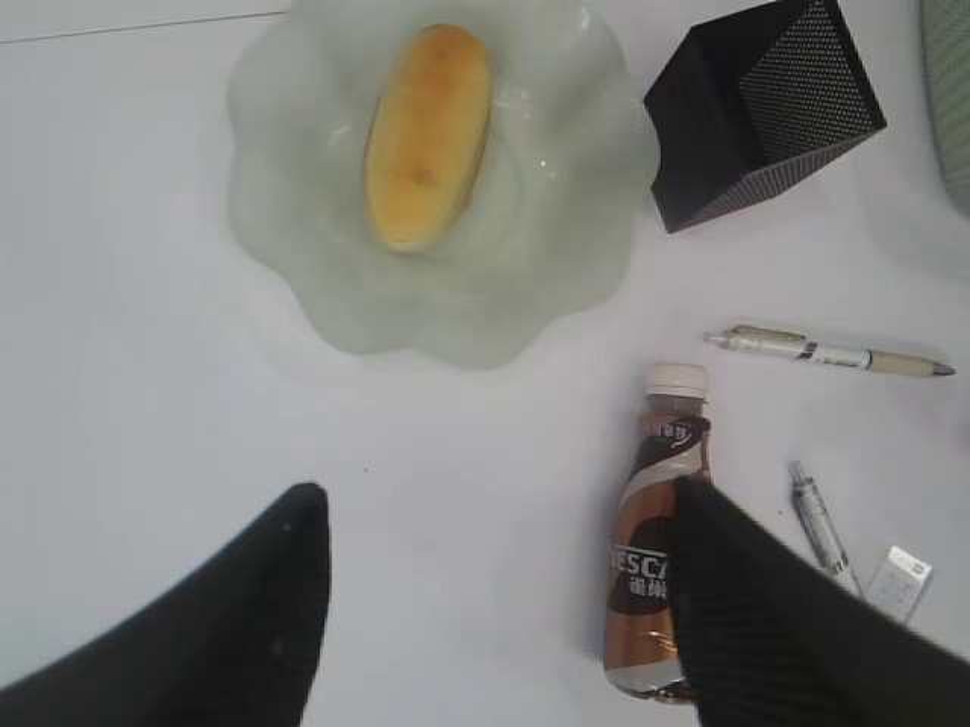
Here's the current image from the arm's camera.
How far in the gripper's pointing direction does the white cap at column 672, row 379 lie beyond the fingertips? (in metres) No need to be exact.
0.25 metres.
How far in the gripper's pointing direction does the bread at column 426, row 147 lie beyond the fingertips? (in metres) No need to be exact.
0.27 metres.
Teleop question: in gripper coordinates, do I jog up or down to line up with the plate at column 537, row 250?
Down.
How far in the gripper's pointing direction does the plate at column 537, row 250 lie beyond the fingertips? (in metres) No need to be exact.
0.31 metres.
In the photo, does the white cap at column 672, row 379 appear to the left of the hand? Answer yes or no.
No.
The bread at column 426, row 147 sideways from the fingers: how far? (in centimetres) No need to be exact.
Left by 3 centimetres.
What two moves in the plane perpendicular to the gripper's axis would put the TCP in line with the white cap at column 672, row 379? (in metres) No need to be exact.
Right by 0.09 metres, down by 0.09 metres.
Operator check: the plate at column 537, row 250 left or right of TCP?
Right.
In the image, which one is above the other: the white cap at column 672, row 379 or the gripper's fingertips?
The white cap at column 672, row 379.
